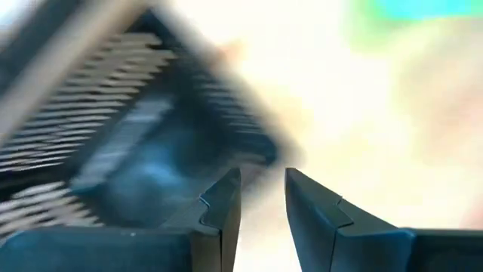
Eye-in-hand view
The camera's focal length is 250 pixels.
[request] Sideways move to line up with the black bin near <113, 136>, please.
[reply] 10 centimeters left
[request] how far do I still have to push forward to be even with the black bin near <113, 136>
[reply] 6 centimeters
